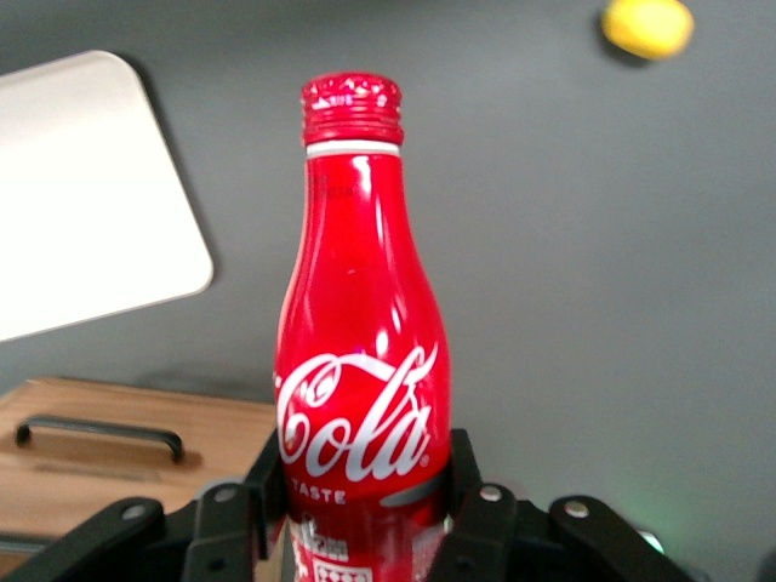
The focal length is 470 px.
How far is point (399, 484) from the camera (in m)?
0.112
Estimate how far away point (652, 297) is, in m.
0.579
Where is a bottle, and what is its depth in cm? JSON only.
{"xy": [361, 358], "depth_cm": 10.7}
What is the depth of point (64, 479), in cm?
44.1
